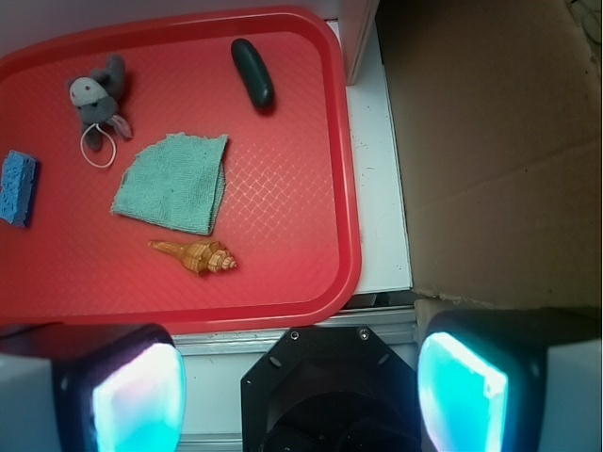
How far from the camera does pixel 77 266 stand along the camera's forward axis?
298mm

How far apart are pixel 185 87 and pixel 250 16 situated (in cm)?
9.9

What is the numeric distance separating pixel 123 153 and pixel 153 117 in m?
0.047

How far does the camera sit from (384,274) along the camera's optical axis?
0.302 m

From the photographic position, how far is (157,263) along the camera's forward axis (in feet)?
0.981

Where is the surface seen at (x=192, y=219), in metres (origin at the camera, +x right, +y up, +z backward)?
(-0.089, 0.010, -0.295)

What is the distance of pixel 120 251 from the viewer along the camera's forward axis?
0.299 metres

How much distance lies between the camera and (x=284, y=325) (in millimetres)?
287

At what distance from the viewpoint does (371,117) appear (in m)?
0.314

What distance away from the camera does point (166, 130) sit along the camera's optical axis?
0.309m

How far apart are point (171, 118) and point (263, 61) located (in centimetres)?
11.1

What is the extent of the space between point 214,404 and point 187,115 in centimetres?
28.6

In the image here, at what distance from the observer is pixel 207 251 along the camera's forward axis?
0.286 metres

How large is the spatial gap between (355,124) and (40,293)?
36.1 centimetres

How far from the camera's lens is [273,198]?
12.01 inches

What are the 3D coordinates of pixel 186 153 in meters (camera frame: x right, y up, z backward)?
(-0.098, 0.075, -0.301)

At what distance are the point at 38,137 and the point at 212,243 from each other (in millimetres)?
225

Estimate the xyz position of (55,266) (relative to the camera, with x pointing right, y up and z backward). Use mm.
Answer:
(-232, -37, -298)
